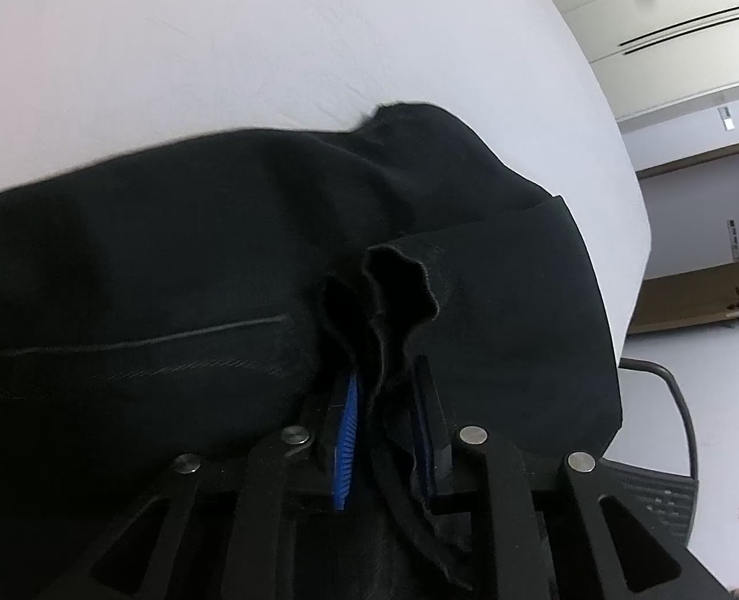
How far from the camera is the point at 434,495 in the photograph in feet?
0.211

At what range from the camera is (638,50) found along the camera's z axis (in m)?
1.592

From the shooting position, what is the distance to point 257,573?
4.1 centimetres

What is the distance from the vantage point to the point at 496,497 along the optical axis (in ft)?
0.185

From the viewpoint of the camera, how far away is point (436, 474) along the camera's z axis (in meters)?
0.069

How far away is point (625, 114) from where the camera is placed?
6.528ft
